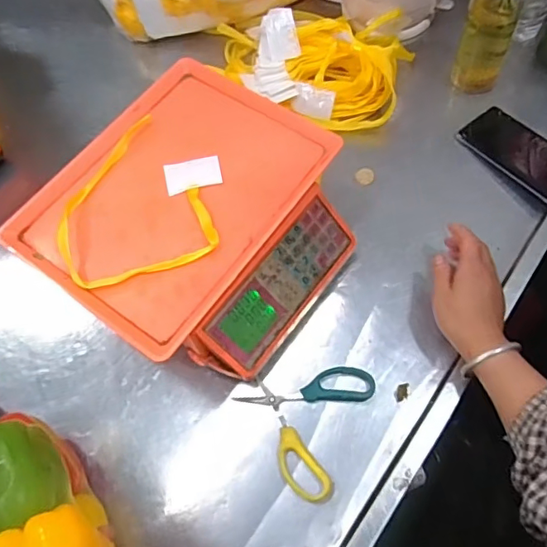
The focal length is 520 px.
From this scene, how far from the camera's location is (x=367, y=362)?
57.4 cm

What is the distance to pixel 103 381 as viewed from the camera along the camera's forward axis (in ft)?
1.984

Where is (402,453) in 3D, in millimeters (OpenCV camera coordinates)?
(131, 181, 518)

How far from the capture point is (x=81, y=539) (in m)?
0.391

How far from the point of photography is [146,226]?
547 mm

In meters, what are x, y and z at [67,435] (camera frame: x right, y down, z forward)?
(-0.217, 0.172, 0.582)

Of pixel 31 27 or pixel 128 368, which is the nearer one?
pixel 128 368

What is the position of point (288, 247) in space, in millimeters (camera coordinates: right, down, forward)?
(18, -29, 563)

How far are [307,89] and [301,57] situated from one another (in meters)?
0.051

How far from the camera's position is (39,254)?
0.543 meters

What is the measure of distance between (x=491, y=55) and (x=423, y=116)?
0.386ft

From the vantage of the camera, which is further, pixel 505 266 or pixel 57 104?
pixel 57 104

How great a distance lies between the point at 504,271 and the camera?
58.4cm

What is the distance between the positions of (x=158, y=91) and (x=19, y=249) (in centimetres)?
23.5

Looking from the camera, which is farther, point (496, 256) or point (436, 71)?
point (436, 71)

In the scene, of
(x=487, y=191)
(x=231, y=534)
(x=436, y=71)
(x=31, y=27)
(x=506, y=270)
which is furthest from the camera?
(x=31, y=27)

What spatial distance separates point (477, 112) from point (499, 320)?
0.333 m

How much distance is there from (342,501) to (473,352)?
0.195 metres

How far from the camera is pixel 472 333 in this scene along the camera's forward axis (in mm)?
496

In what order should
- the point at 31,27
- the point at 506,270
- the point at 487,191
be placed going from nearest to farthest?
the point at 506,270, the point at 487,191, the point at 31,27

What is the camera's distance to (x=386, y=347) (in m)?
0.580

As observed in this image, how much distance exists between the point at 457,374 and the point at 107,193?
1.365 feet

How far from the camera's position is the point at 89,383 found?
0.607m
